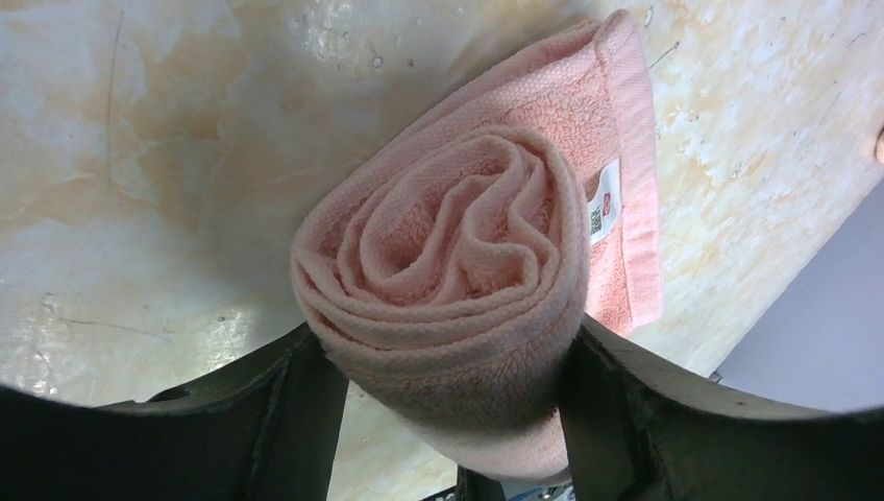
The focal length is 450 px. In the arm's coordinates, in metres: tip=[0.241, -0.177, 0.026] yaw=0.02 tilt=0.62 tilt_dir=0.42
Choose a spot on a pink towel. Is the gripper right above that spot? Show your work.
Pink towel: at (446, 271)
Where the gripper would land: (449, 309)
Gap right in the picture ≈ -0.014 m
Gap up in the picture ≈ 0.036 m
Picture right, in the arm's axes = (cos(yaw), sin(yaw)) = (cos(0.02), sin(0.02)) = (1.000, 0.020)
Picture up, in the arm's axes = (-sin(yaw), cos(yaw)) = (-0.020, 1.000)
Move = gap right * picture right + gap up * picture up = -0.014 * (1.000, 0.020) + 0.036 * (-0.020, 1.000) = (-0.015, 0.036) m
New position = tip + move = (0.241, -0.177) + (-0.015, 0.036) = (0.226, -0.141) m
Distance to move = sqrt((-0.015)^2 + 0.036^2) = 0.039 m
Lined up (within 0.02 m)? 0.039 >= 0.02, so no
